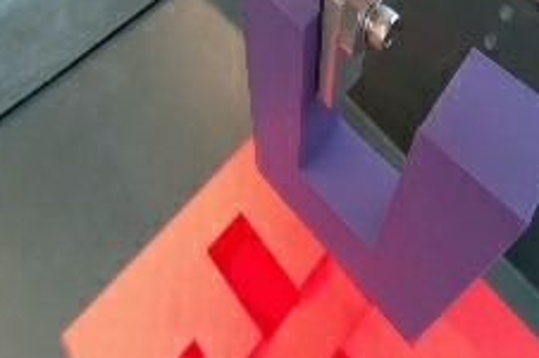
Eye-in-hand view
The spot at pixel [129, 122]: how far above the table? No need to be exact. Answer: 0 inches
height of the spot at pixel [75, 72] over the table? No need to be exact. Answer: 0 inches
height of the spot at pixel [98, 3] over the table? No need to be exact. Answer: 1 inch
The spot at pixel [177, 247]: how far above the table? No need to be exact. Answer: 2 inches
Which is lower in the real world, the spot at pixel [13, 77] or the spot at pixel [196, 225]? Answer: The spot at pixel [13, 77]
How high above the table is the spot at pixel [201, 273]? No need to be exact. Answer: 2 inches
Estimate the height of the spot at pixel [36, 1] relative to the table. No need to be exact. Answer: 2 inches
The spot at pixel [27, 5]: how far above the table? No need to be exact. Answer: 2 inches
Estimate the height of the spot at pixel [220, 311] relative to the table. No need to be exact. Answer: 2 inches
